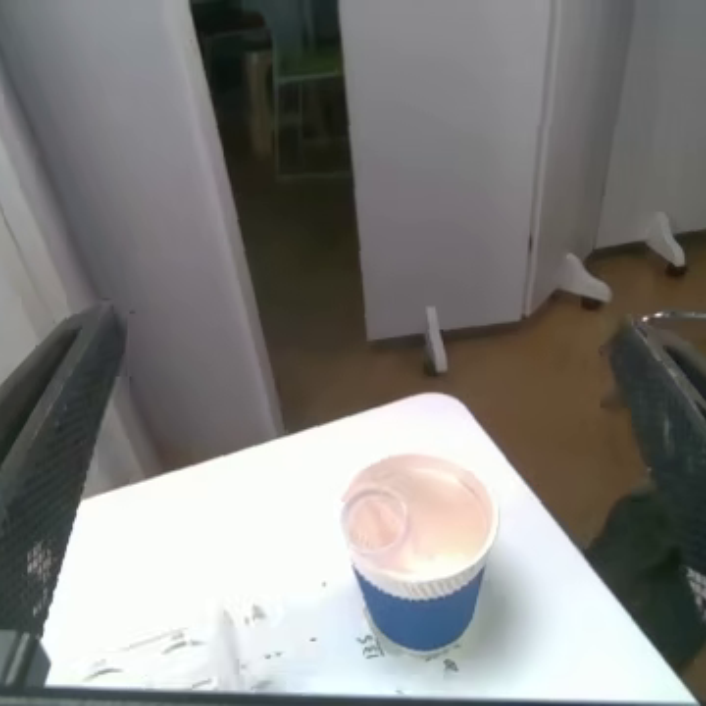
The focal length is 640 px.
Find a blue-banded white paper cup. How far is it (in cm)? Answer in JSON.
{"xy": [420, 518], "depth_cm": 29.9}
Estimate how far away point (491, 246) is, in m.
1.474
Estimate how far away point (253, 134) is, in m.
2.489
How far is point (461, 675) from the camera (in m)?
0.327
